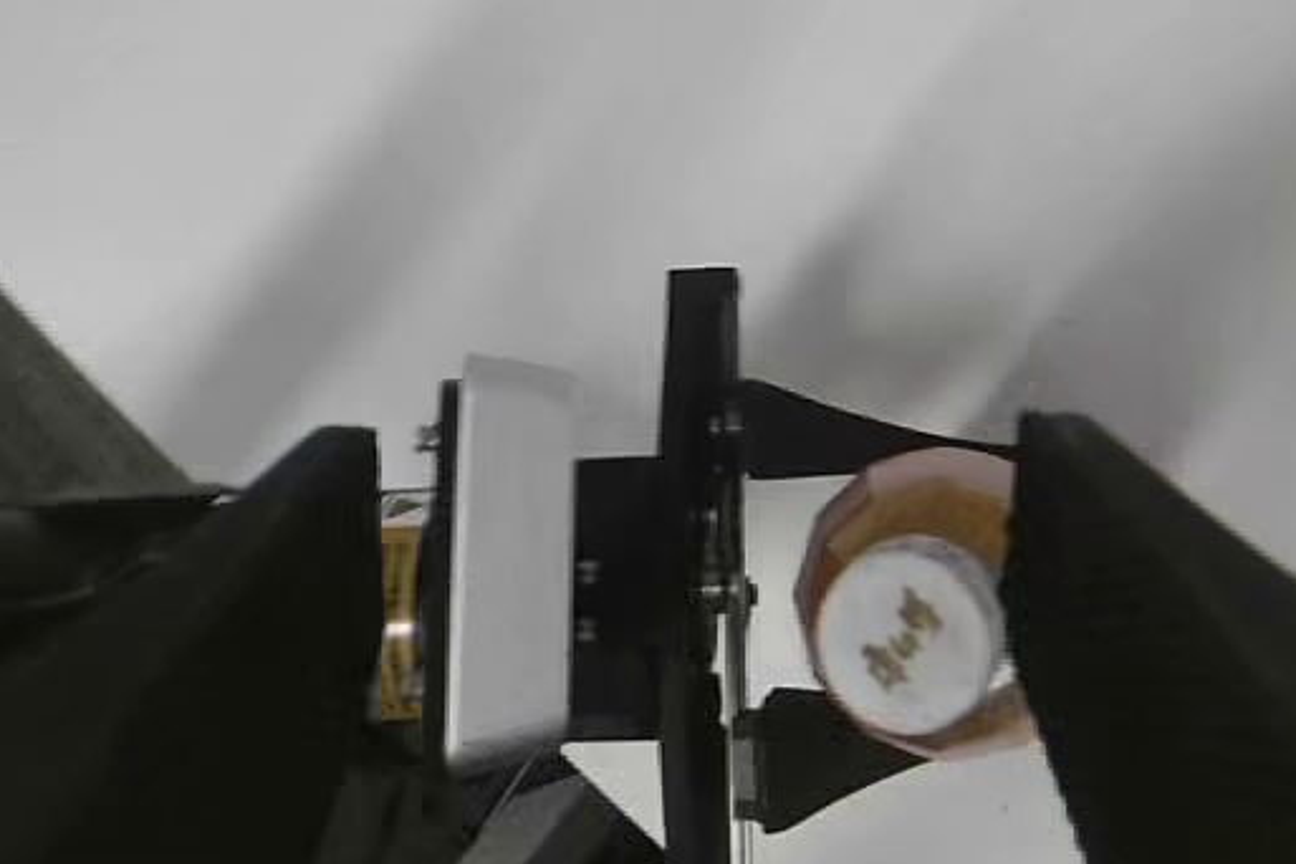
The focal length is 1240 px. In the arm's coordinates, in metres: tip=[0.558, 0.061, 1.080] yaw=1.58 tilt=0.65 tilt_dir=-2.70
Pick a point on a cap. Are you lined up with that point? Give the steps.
Cap: at (910, 632)
Going straight down, the gripper lands at: (894, 479)
Error right in the image ≈ 0.009 m
Error up in the image ≈ -0.023 m
Image right, in the arm's axes = (cos(yaw), sin(yaw)) = (cos(1.58), sin(1.58)) = (-0.009, 1.000)
Image up, in the arm's axes = (-sin(yaw), cos(yaw)) = (-1.000, -0.009)
Move = error right · image right + error up · image up = 0.009 · (-0.009, 1.000) + (-0.023) · (-1.000, -0.009) = (0.023, 0.009) m
Target = tip + move = (0.558, 0.061) + (0.023, 0.009) = (0.581, 0.070) m
Distance to move = √(0.023² + 0.009²) = 0.025 m
Lined up (within 0.02 m)? 0.025 ≥ 0.02, so no
